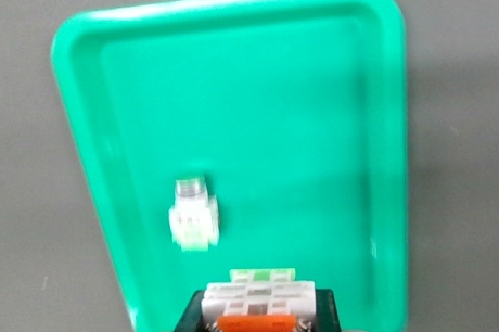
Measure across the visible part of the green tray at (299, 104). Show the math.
True span ≈ 26.7 cm
Opposite edges: (84, 170), (407, 162)
Span in pixels = √((407 - 84)² + (170 - 162)²) = 323 px
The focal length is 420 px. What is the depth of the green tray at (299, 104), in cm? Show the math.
Distance = focal length × true span / span in pixels = 420 × 26.7 / 323 = 34.7 cm
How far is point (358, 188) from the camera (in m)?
0.376
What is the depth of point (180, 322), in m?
0.136
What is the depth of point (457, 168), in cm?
36.6
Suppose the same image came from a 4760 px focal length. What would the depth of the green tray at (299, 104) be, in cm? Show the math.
Distance = focal length × true span / span in pixels = 4760 × 26.7 / 323 = 393.5 cm
